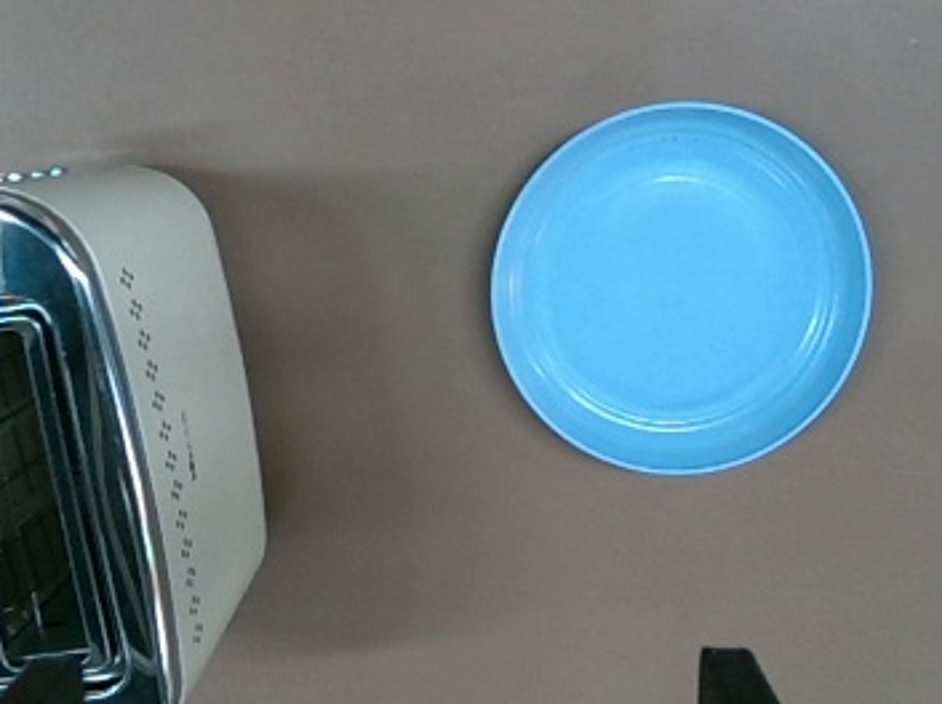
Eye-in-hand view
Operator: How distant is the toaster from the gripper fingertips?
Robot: About 0.27 m
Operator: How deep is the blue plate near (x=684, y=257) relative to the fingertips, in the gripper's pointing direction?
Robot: About 0.40 m
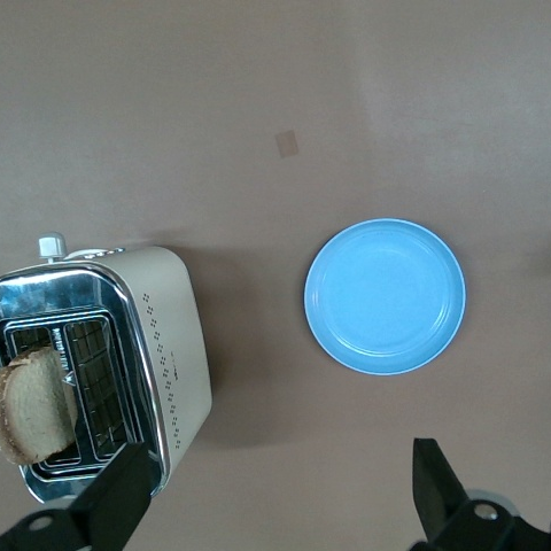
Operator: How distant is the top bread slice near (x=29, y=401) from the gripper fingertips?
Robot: About 0.34 m
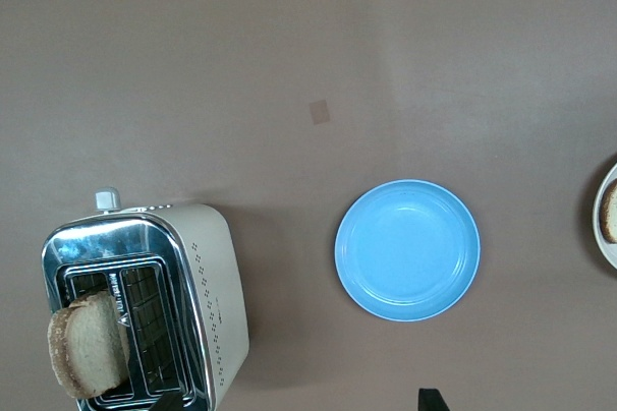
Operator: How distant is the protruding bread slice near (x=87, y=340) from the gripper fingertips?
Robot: About 0.32 m
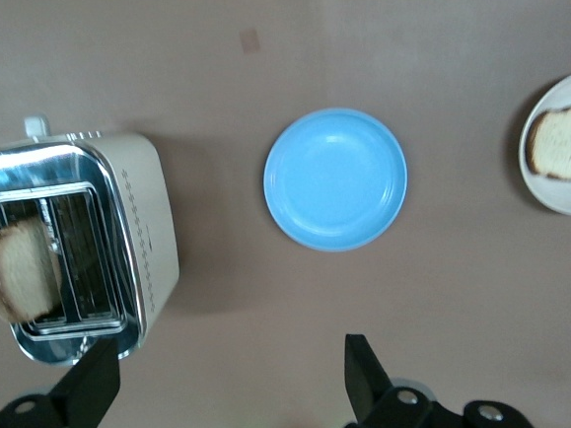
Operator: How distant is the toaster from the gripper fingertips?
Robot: About 0.28 m
